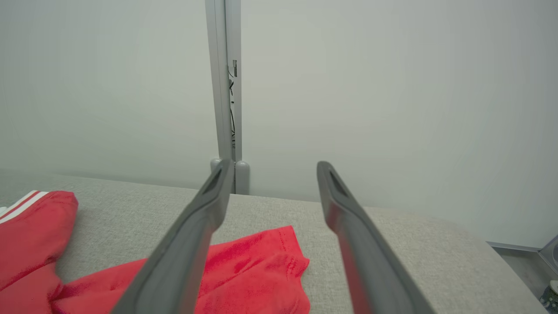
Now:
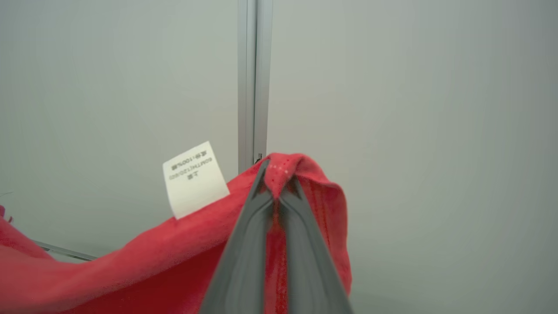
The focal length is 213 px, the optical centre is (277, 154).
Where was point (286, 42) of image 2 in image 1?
out of view
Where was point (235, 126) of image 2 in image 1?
[200, 27]
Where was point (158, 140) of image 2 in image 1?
[110, 48]
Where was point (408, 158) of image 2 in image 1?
[390, 67]
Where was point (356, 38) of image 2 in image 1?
out of view
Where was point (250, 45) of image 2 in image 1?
out of view
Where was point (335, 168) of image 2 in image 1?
[314, 79]
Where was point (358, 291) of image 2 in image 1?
hidden
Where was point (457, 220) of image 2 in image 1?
[427, 134]
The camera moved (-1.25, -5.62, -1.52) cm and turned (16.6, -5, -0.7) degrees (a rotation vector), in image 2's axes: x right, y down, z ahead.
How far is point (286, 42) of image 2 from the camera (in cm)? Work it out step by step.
In image 1: out of view, so can't triangulate
Estimated depth ≈ 43.5 cm
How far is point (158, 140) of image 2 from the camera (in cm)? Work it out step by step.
In image 1: (110, 48)
Lens distortion: too large to triangulate
Estimated depth ≈ 53.9 cm
